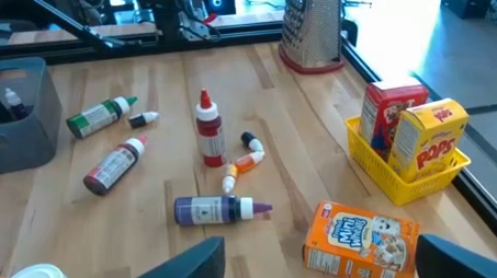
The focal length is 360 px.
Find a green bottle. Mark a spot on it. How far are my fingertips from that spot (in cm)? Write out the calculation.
Where the fingertips would meet: at (329, 253), depth ≈ 10.9 cm
Green bottle: at (102, 115), depth ≈ 57.6 cm
Ahead = object depth - fingertip depth = 57.6 - 10.9 = 46.7 cm
Right of the fingertips ≈ -32.3 cm
Down from the fingertips ≈ -14.4 cm
Distance = sqrt(ahead^2 + right^2 + down^2) = sqrt(46.7^2 + (-32.3)^2 + (-14.4)^2) = 58.6 cm
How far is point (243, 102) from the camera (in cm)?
65.8
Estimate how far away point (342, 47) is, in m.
0.780
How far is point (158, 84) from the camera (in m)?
0.692
